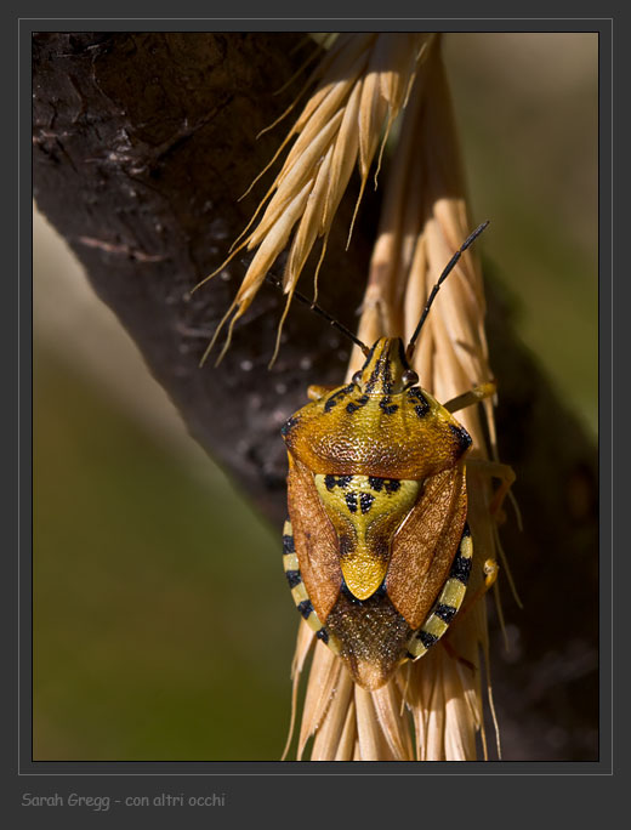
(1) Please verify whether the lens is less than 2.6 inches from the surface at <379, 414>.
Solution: yes
